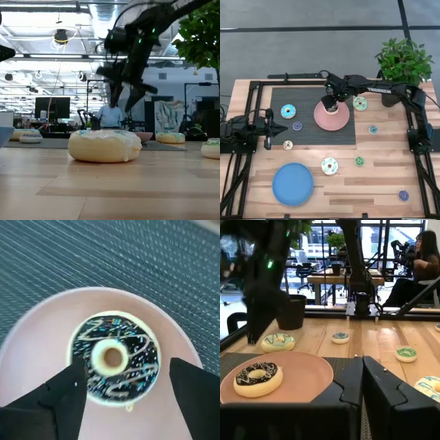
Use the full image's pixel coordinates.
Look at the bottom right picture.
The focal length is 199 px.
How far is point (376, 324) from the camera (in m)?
0.695
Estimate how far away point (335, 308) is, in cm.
82.7
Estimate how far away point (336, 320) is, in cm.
73.5
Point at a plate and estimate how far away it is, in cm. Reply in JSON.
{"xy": [309, 372], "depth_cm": 40.4}
